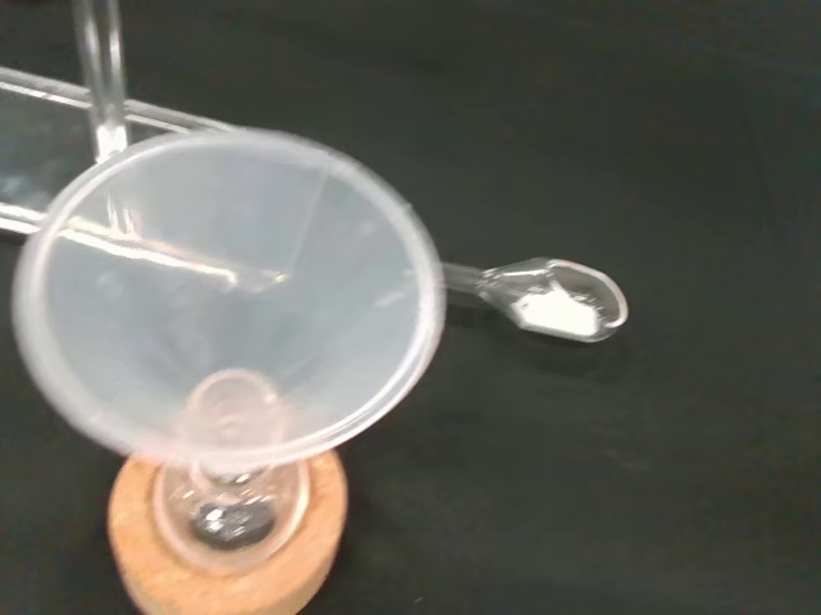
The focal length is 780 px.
Input: Is the little white powder at pixel <567, 311> more than 0.03 m in width? True or false?
Output: False.
Input: The little white powder at pixel <567, 311> — how long is it? Tell me briefly.
Output: 0.041 m end to end.
Input: Would you say the small flask at pixel <231, 513> or the funnel at pixel <231, 282> is farther from the camera? Tell me briefly.
Output: I'd go with the small flask.
